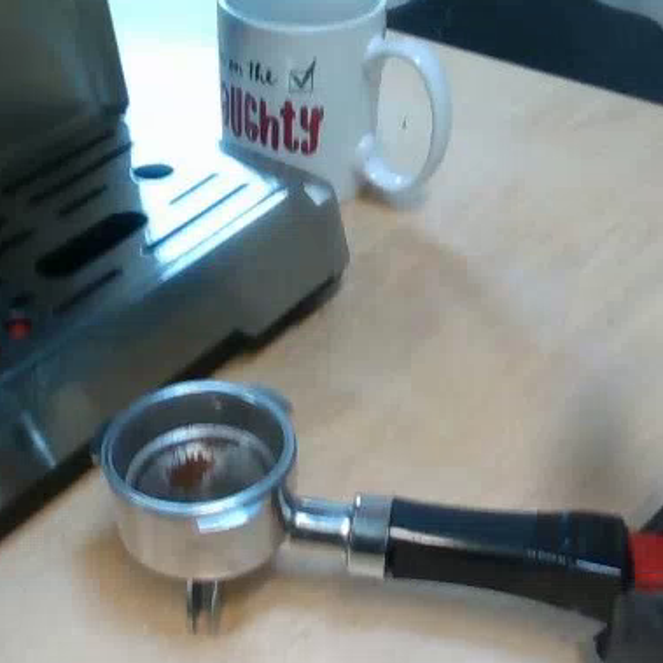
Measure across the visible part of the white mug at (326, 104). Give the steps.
Real span ≈ 11.2 cm
Endpoints: (221, 104), (448, 104)
Span in pixels = 448 − 221 = 227 px
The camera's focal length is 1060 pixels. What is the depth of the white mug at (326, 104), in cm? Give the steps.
Depth = focal length × real span ÷ span in pixels = 1060 × 11.2 ÷ 227 = 52.3 cm
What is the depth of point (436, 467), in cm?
40.8
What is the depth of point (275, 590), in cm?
36.4
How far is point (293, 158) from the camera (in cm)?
52.4
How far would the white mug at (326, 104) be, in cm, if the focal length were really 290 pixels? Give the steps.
Depth = focal length × real span ÷ span in pixels = 290 × 11.2 ÷ 227 = 14.3 cm
